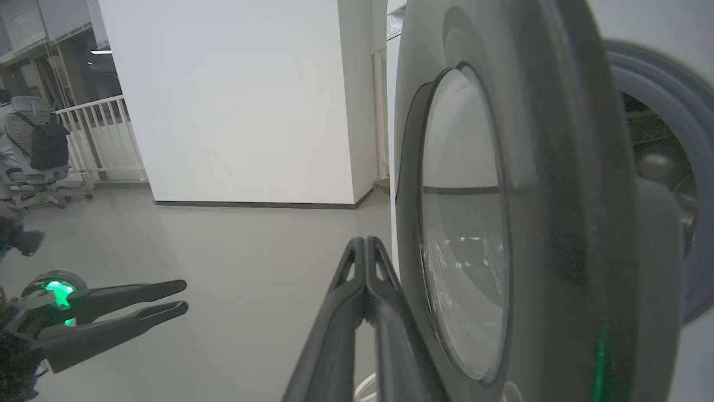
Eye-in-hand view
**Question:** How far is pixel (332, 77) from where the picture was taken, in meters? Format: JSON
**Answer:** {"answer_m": 1.54}

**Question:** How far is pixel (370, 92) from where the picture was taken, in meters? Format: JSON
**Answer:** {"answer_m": 1.79}

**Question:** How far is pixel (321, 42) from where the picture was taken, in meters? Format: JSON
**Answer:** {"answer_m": 1.48}

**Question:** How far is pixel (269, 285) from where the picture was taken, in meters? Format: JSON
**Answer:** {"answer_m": 0.96}

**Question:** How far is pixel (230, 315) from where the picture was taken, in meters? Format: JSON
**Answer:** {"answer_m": 0.82}

